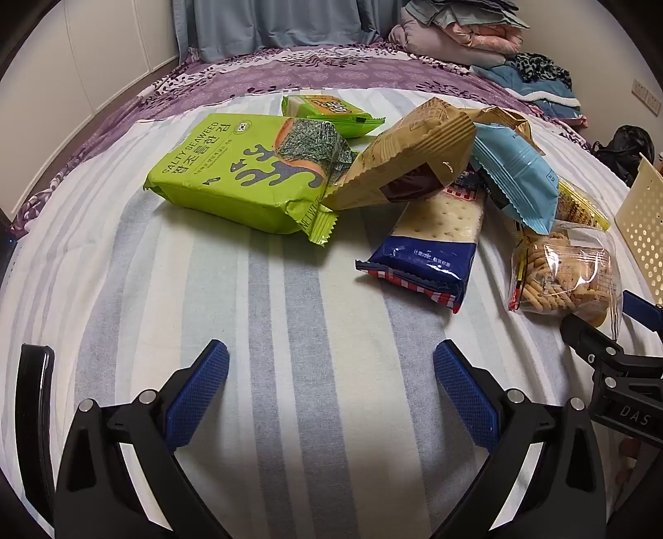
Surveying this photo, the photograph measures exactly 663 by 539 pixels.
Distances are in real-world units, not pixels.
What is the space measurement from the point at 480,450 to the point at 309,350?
0.093m

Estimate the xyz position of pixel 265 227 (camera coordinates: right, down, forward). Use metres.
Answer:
(-0.035, -0.025, 0.137)

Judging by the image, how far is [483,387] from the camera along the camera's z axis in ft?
0.227

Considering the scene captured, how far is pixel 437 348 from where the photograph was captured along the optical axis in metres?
0.102

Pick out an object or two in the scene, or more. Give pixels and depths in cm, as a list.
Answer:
- green seaweed pack (245, 174): 12.8 cm
- blue cracker pack (431, 245): 11.7 cm
- light blue pack (518, 178): 10.5 cm
- brown pack (410, 162): 10.4 cm
- small green pack (327, 112): 17.4 cm

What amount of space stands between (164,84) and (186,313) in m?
1.102

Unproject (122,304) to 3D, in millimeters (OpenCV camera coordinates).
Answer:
(-129, 20, 120)

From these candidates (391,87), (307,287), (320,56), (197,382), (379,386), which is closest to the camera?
(197,382)

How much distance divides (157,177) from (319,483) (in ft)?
0.639

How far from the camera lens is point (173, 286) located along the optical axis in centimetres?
12.7

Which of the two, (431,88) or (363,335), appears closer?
(363,335)

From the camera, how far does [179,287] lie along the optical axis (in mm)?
127

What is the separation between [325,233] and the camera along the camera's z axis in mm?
127

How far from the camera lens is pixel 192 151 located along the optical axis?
0.143 metres

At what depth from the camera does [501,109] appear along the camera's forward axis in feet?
0.587

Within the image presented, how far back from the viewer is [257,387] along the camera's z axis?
0.100 m

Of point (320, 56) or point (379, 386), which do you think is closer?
point (379, 386)

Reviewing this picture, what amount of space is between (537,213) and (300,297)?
0.457 feet
